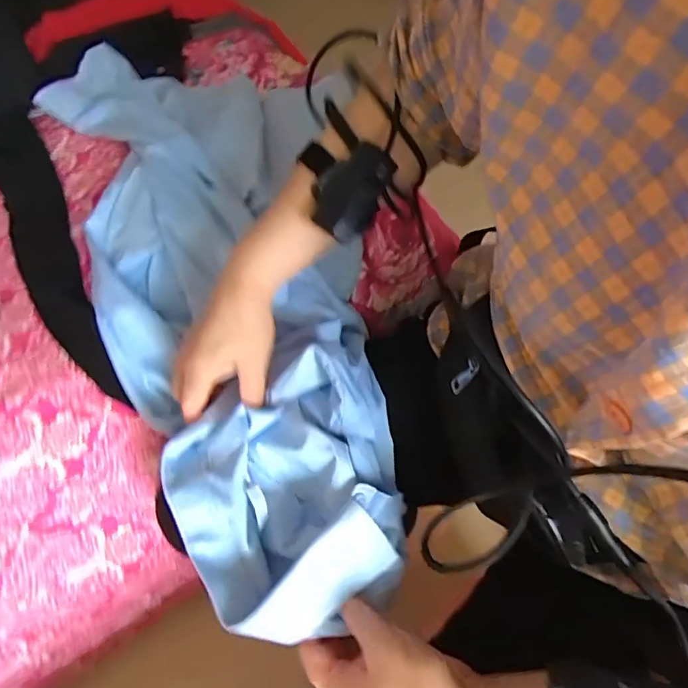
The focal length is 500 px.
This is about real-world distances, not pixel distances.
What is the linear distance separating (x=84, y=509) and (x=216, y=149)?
1.353ft

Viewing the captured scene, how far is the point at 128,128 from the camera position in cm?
58.0

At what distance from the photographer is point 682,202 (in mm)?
209

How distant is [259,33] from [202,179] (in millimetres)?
351

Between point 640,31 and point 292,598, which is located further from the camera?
point 292,598

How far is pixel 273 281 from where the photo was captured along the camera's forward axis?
39.7cm

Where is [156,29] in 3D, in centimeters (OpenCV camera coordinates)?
(-26.9, -45.0, 70.7)

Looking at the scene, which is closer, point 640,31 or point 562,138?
point 640,31

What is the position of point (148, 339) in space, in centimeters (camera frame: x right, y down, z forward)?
(-18.9, -0.4, 47.3)

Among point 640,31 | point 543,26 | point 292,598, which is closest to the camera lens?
point 640,31

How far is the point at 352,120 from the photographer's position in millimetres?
389

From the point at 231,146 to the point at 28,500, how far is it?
0.424m

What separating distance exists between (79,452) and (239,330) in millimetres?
242

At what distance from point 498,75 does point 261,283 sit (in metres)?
0.223

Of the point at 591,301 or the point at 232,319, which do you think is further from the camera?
the point at 232,319

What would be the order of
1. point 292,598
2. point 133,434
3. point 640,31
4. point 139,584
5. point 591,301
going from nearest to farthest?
point 640,31, point 591,301, point 292,598, point 133,434, point 139,584

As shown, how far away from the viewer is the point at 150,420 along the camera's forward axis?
488 millimetres

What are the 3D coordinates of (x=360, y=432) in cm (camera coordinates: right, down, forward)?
(1.3, 7.6, 42.8)

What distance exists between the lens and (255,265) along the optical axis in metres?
0.387

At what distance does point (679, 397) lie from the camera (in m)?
0.200

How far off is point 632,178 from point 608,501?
0.619ft

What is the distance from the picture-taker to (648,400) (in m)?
0.209

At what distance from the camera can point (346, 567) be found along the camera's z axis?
0.369 metres
